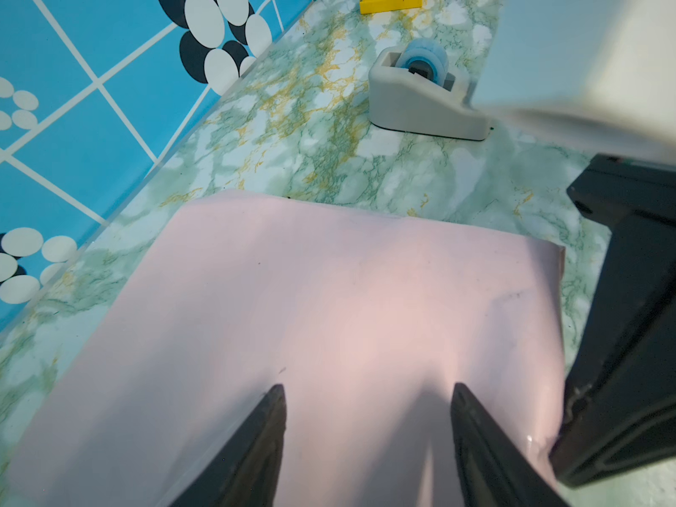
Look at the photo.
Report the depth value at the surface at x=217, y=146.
Around 32 cm.
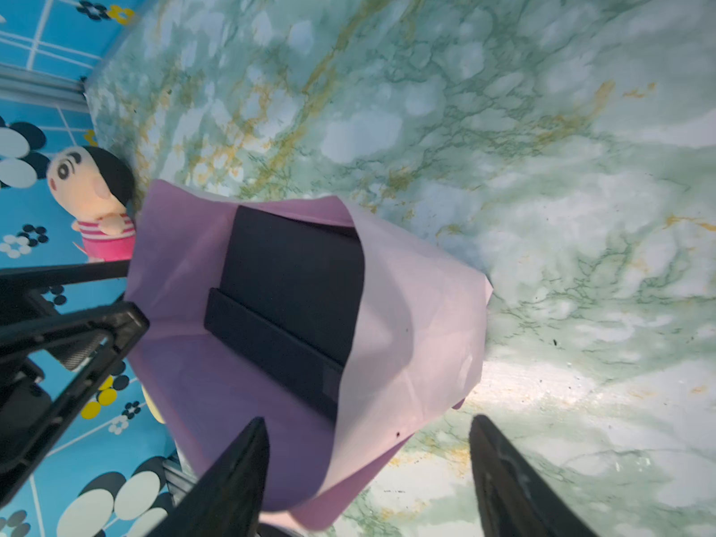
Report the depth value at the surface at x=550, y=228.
Around 20 cm.
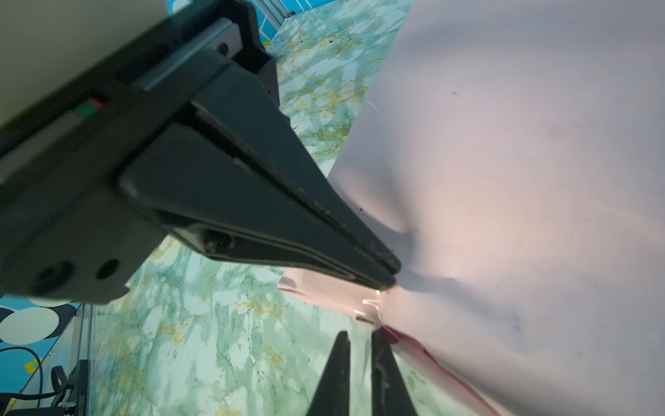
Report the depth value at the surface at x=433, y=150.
Around 10 cm.
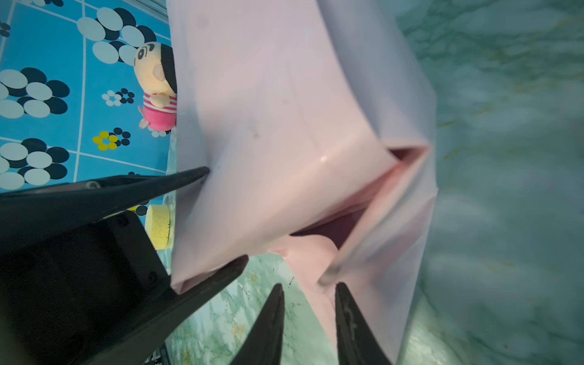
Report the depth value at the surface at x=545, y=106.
Around 8 cm.
